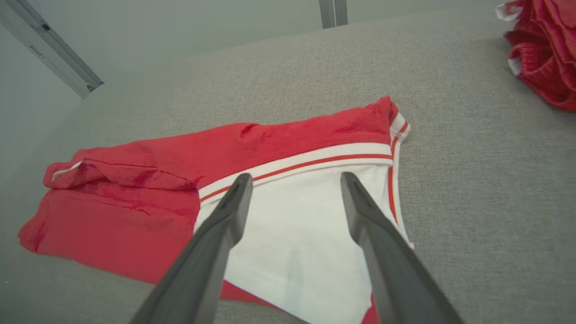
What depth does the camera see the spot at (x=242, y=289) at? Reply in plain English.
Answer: The spot at (x=242, y=289) is at a depth of 159 mm.
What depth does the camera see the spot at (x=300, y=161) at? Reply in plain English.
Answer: The spot at (x=300, y=161) is at a depth of 185 mm.
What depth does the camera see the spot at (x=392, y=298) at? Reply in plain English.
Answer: The spot at (x=392, y=298) is at a depth of 59 mm.
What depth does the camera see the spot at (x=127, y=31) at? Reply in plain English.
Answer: The spot at (x=127, y=31) is at a depth of 753 mm.
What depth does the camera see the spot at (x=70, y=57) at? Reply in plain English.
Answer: The spot at (x=70, y=57) is at a depth of 821 mm.
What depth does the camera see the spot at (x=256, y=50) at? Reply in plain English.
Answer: The spot at (x=256, y=50) is at a depth of 393 mm.
